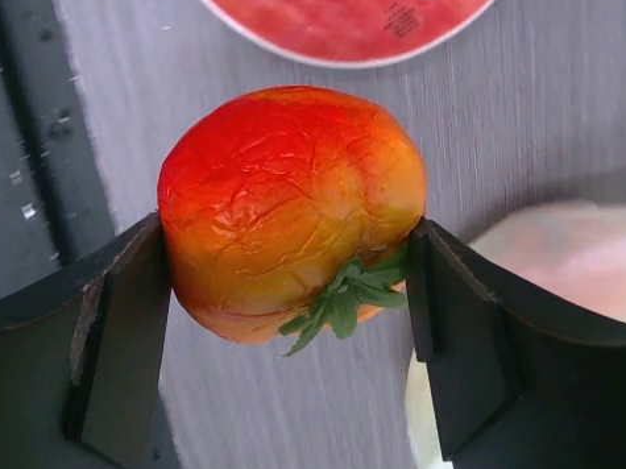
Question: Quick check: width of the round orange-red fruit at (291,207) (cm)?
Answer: Looks like 6.8 cm.

